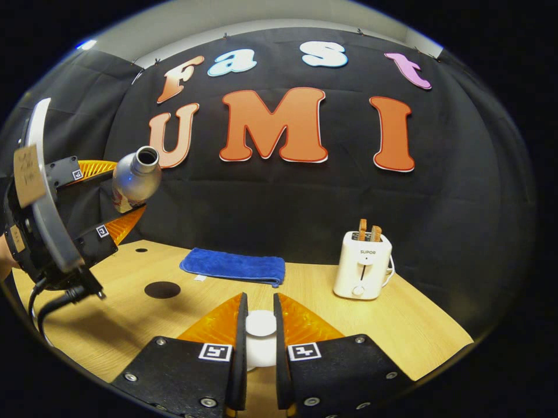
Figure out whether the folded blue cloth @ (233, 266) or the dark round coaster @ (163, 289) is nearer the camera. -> The nearer one is the dark round coaster.
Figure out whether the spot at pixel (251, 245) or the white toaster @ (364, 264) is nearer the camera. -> The nearer one is the white toaster @ (364, 264).
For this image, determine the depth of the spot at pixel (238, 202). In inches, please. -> The depth is 25.2 in.
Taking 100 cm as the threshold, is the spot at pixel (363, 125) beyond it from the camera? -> No
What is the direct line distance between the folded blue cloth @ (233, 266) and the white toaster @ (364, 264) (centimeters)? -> Straight line: 39.6 cm.
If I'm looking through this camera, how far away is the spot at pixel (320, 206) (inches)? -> It's about 23.2 in away.
